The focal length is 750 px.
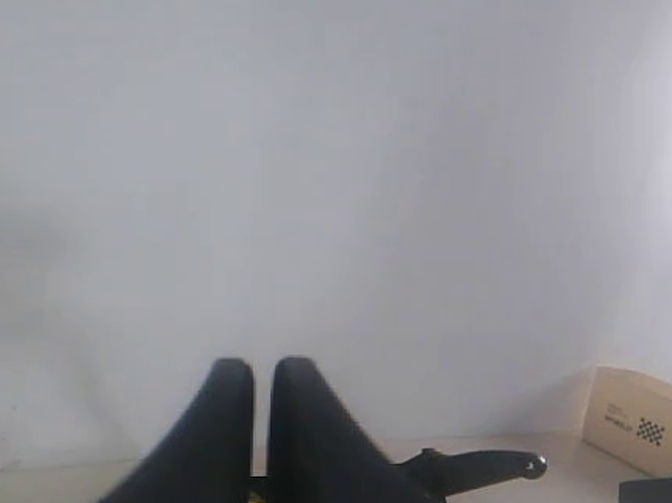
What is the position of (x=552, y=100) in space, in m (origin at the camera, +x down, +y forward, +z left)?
(-0.228, 1.174, -0.324)

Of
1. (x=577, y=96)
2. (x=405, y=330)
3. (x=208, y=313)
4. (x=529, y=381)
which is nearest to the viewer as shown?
(x=208, y=313)

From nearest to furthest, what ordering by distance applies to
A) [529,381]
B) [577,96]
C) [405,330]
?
1. [405,330]
2. [577,96]
3. [529,381]

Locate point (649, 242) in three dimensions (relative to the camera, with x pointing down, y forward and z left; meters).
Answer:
(-0.017, 1.527, -0.599)

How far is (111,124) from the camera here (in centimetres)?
70.3

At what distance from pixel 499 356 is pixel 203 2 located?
79.0 centimetres

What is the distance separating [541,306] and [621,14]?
48.3cm

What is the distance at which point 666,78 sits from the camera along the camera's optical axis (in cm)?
138.2

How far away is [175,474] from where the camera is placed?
0.08 meters

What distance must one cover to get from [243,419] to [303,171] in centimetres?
80.0

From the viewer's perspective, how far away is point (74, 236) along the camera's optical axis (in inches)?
27.94

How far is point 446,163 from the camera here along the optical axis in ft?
3.46

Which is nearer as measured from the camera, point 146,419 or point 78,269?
point 78,269

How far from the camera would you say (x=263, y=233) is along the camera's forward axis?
871 mm

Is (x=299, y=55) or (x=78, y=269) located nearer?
(x=78, y=269)

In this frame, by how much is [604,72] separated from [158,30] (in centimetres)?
80.2

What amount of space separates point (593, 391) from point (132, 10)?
115.9cm

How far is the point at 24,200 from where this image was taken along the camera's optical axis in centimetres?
66.7

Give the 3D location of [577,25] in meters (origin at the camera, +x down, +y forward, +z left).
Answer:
(-0.336, 1.161, -0.356)

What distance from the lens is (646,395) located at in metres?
1.40

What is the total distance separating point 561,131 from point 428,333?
0.39m

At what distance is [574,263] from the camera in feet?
4.46

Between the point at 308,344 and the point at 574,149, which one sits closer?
the point at 308,344
